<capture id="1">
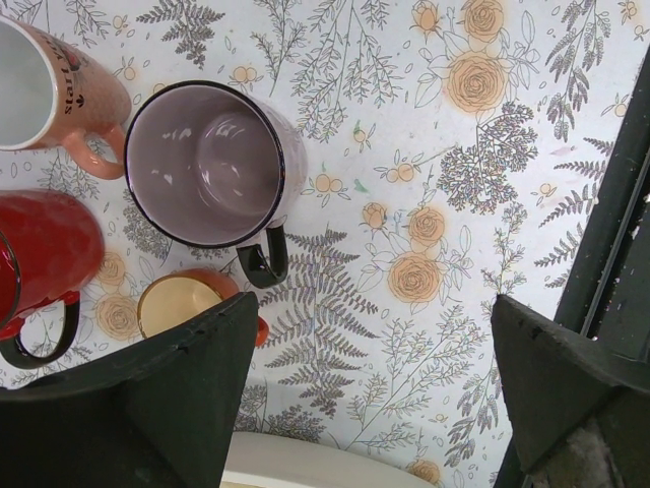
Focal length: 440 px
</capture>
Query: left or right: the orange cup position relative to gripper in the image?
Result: left
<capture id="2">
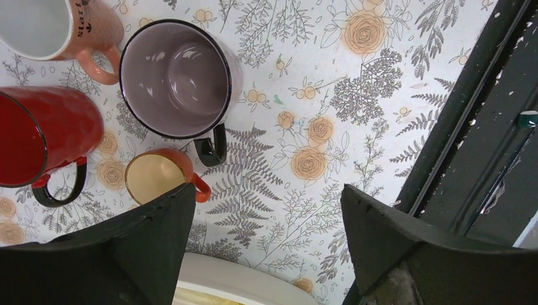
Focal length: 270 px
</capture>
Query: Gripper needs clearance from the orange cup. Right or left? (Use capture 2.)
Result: right
